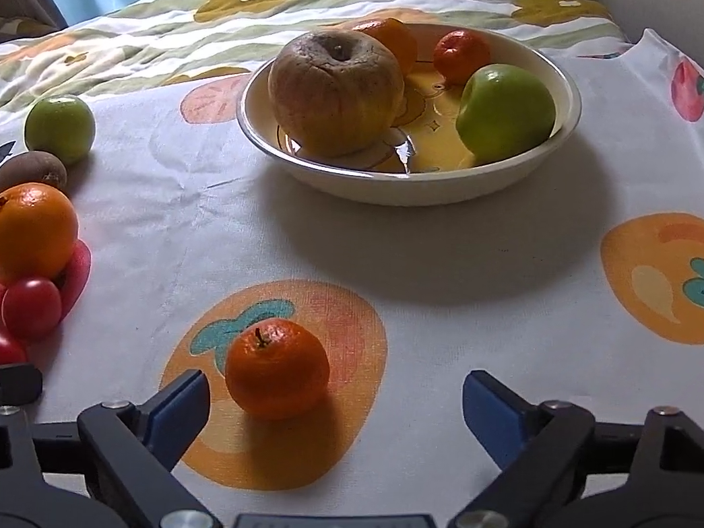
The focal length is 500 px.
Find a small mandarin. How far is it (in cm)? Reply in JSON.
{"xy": [277, 367], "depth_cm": 16.5}
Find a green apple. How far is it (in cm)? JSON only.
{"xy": [506, 112], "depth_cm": 23.1}
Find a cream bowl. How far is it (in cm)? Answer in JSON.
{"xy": [554, 74], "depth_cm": 27.6}
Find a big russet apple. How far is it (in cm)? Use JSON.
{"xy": [336, 93], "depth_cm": 23.5}
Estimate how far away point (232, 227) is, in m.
0.259
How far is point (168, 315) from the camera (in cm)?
22.2
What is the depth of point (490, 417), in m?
0.116
